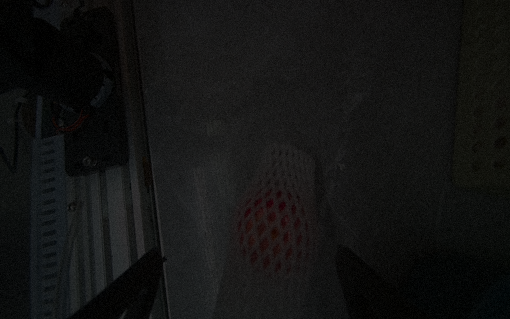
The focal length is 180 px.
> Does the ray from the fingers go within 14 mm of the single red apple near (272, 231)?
No.
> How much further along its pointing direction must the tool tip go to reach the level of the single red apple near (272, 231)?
Roughly 36 mm.
